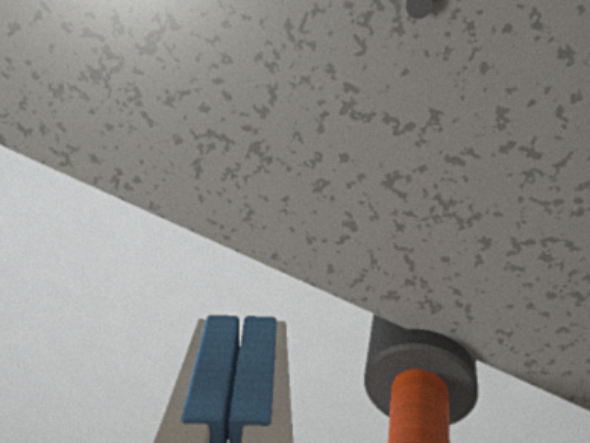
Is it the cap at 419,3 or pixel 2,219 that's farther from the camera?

Ranking the cap at 419,3 and pixel 2,219 by depth, the farther comes out as pixel 2,219.

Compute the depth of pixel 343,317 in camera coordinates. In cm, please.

Seen from the camera, pixel 343,317 lies at a depth of 132.1 cm.

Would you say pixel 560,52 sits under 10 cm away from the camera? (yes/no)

no

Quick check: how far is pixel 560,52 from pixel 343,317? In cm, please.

A string stretched from pixel 560,52 to pixel 343,317 would measure 104.5 cm.

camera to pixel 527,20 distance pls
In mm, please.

Pixel 527,20 is at a depth of 323 mm.

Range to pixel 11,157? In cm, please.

Measured from the camera, pixel 11,157 is 130.3 cm away.

